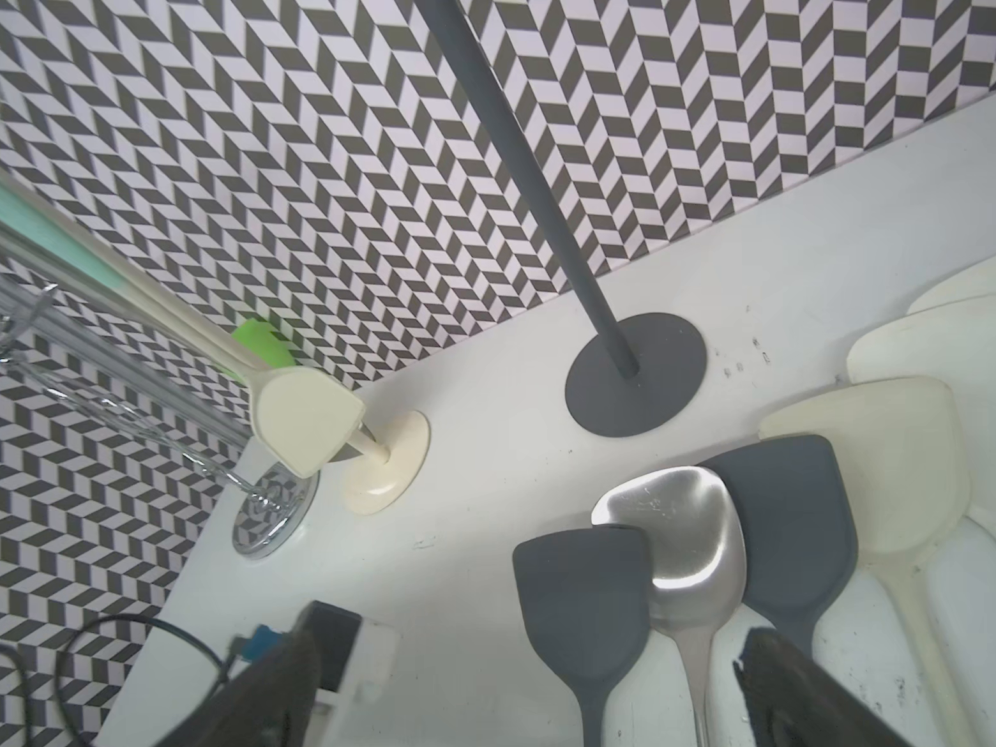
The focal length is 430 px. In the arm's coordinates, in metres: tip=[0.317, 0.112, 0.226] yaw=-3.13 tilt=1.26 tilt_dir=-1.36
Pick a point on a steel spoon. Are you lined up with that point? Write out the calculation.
Steel spoon: pixel (679, 530)
Going straight down, the gripper lands at: (711, 744)
Gap right in the picture: about 0.016 m, after correcting for the viewing angle (in raw pixels, the point is left of the landing spot)
Gap up in the picture: about 0.102 m
Picture right, in the arm's axes = (cos(yaw), sin(yaw)) = (cos(-3.13), sin(-3.13)) = (-1.000, -0.012)
Picture up, in the arm's axes = (-sin(yaw), cos(yaw)) = (0.012, -1.000)
Move = gap right * picture right + gap up * picture up = 0.016 * (-1.000, -0.012) + 0.102 * (0.012, -1.000) = (-0.015, -0.102) m
Target = tip + move = (0.317, 0.112) + (-0.015, -0.102) = (0.302, 0.010) m
Distance to move = sqrt((-0.015)^2 + (-0.102)^2) = 0.103 m
Lined up (within 0.02 m)? 0.103 >= 0.02, so no
